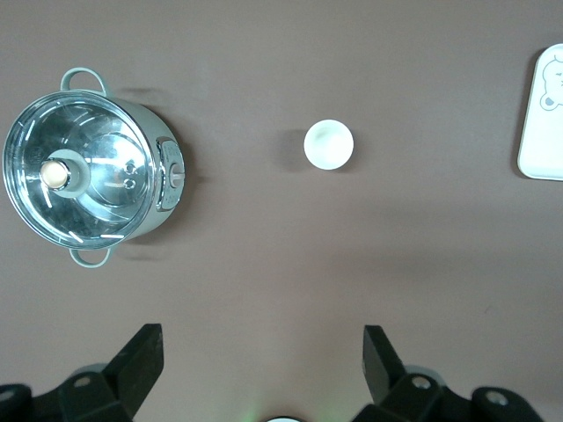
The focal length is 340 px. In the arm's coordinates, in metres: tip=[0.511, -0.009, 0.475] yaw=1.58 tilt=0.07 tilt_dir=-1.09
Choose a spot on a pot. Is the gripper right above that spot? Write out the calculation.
Pot: at (79, 188)
Spot straight below the gripper: (295, 217)
Offset right in the picture ≈ -0.301 m
Offset up in the picture ≈ 0.065 m
Picture right, in the arm's axes = (cos(yaw), sin(yaw)) = (cos(1.58), sin(1.58)) = (-0.009, 1.000)
Picture up, in the arm's axes = (-sin(yaw), cos(yaw)) = (-1.000, -0.009)
Move = offset right × picture right + offset up × picture up = -0.301 × (-0.009, 1.000) + 0.065 × (-1.000, -0.009) = (-0.062, -0.302) m
New position = tip + move = (0.511, -0.009) + (-0.062, -0.302) = (0.449, -0.311) m
Distance to move = √((-0.062)² + (-0.302)²) = 0.308 m
Lined up (within 0.02 m)? 0.308 ≥ 0.02, so no
